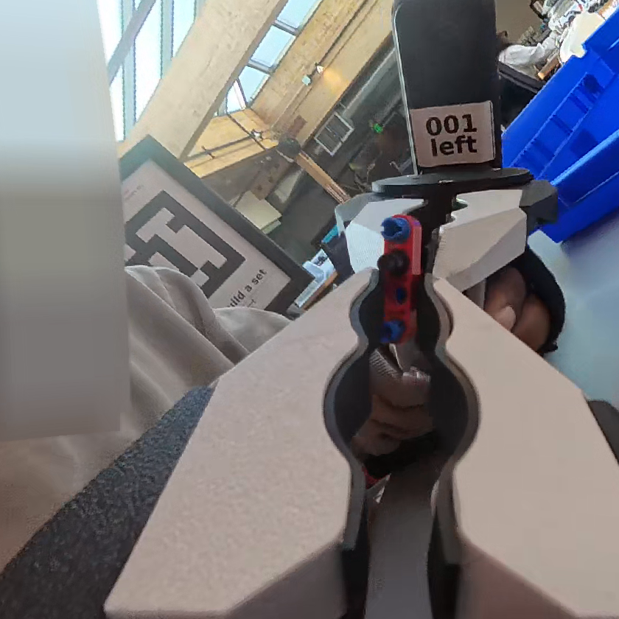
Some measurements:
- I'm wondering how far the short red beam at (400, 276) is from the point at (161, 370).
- About 0.289 metres apart.
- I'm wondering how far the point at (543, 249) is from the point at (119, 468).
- About 0.527 metres apart.
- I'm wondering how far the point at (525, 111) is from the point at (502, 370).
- About 0.543 metres apart.
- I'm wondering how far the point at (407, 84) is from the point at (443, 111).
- About 0.021 metres apart.
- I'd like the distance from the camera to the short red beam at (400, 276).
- Around 0.140 metres.
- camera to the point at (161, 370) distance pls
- 0.402 metres.
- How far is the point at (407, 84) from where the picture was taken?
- Its depth is about 0.276 metres.
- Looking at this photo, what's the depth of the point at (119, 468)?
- I'd estimate 0.086 metres.
